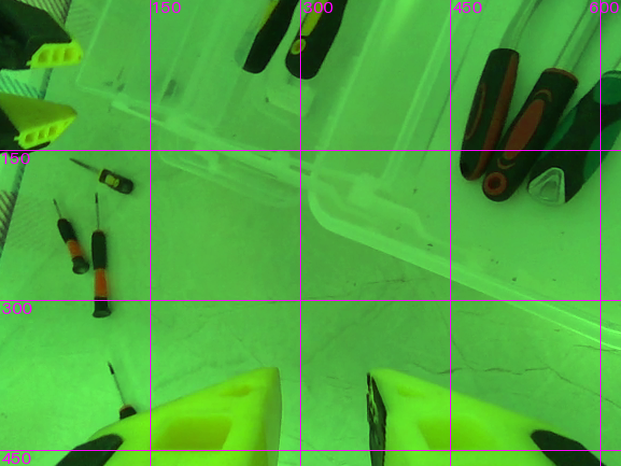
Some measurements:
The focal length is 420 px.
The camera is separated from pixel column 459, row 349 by 21.3 cm.
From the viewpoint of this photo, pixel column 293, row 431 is 26.1 cm away.
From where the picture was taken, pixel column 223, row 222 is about 34.1 cm away.
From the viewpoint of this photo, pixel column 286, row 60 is 20.5 cm away.
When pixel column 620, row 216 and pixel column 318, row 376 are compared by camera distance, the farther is pixel column 318, row 376.
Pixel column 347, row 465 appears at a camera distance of 23.6 cm.
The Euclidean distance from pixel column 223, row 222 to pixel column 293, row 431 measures 16.5 cm.
